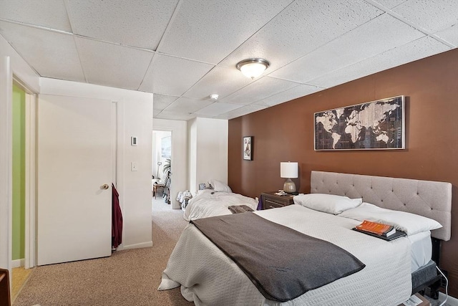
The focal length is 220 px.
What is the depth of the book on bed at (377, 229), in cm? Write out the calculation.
Endpoints: (358, 225), (394, 232)
Real size ~ 30.2 cm
Size in pixels = sqrt((394 - 358)**2 + (232 - 225)**2) = 37 px
Distance = focal length * real size / size in pixels = 220 * 30.2 / 37 = 179.6 cm
